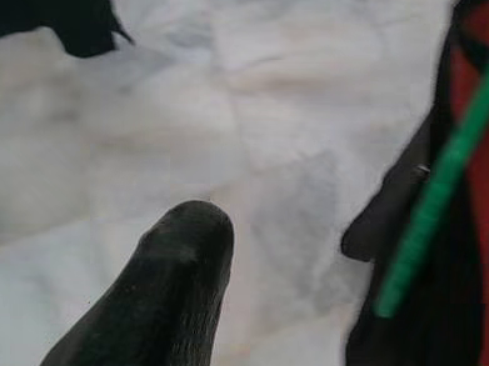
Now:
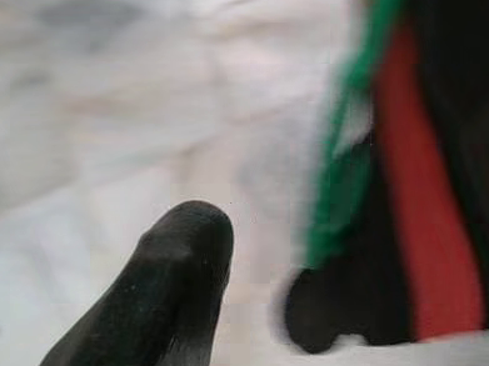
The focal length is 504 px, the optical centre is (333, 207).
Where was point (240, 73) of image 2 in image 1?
[262, 126]
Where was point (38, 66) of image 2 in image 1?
[69, 103]
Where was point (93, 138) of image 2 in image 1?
[113, 175]
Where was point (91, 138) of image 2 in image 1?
[112, 175]
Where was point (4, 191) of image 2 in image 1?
[20, 220]
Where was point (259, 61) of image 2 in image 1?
[281, 117]
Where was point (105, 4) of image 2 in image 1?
[141, 51]
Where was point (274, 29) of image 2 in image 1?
[298, 88]
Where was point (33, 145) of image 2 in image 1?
[54, 177]
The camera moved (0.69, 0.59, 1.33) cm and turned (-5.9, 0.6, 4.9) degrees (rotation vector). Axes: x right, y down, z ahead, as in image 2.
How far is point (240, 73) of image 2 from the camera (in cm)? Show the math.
Same point in image 1: (262, 126)
Lens distortion: small
Without the rotation = (262, 126) rotated by (5.9, -0.6, -4.9) degrees = (246, 78)
Disparity in x = 246 - 240 = 6 px, too small to triangulate
Depth by eye ~ 78.0 cm
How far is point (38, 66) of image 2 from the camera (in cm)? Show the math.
Same point in image 1: (69, 103)
Lens distortion: small
Without the rotation = (69, 103) rotated by (5.9, -0.6, -4.9) degrees = (45, 71)
Disparity in x = 45 - 38 = 7 px, too small to triangulate
Depth by eye ~ 82.0 cm
